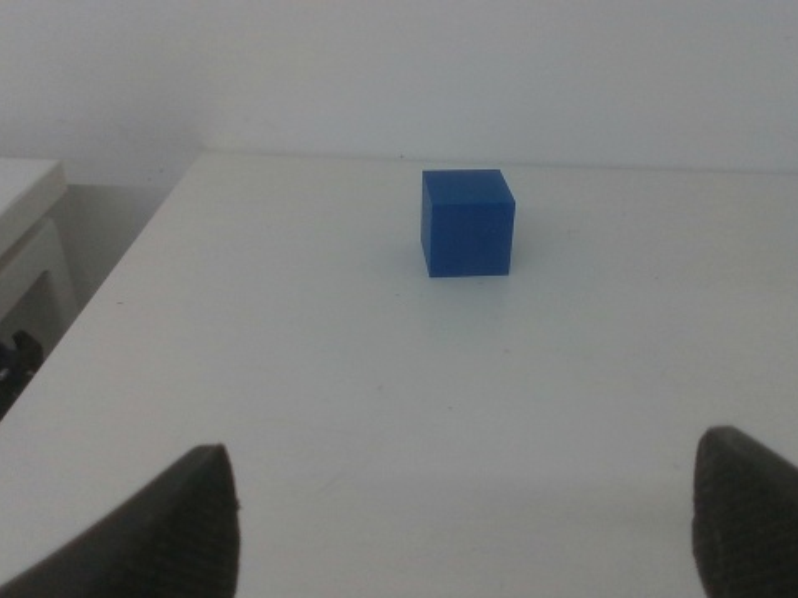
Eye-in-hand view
- Suppose the blue cube at (467, 200) leans over sideways onto the dark stand pole at (2, 367). Which side of the blue cube at (467, 200) should be propped, left or right, camera's view?
- Left.
- If I want a cropped picture showing the dark stand pole at (2, 367) without the blue cube at (467, 200), should I cut from the right or left side?
- Right.
